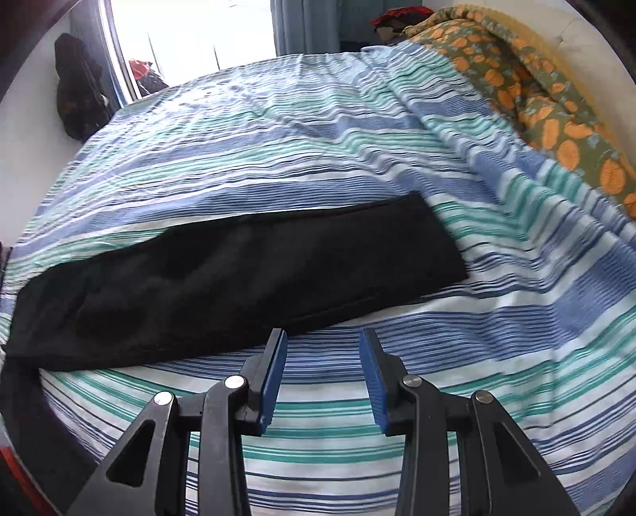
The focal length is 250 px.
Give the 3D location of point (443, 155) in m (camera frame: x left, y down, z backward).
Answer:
(-0.193, -0.187, -0.323)

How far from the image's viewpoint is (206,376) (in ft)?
0.63

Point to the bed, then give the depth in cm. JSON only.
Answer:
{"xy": [358, 131], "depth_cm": 39.3}

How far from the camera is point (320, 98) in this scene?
50.7 centimetres

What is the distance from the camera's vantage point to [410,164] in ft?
1.05

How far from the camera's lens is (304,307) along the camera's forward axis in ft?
0.72

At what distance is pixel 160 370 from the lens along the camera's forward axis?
19.6 centimetres

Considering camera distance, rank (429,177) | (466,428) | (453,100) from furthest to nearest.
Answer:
(453,100), (429,177), (466,428)

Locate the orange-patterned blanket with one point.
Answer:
(537, 91)

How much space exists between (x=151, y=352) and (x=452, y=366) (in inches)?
11.44

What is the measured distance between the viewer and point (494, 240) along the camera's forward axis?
0.759 feet

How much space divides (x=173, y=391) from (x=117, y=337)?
112 millimetres

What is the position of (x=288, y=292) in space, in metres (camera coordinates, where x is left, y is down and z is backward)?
(0.031, 0.018, -0.228)

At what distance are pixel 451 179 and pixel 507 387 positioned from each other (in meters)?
0.27

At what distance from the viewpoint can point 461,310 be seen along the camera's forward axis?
0.20 m

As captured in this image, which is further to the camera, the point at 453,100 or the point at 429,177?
the point at 453,100

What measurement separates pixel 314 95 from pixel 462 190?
48.3 centimetres

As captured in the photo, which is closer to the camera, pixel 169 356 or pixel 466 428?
pixel 466 428

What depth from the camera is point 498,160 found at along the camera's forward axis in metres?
0.24
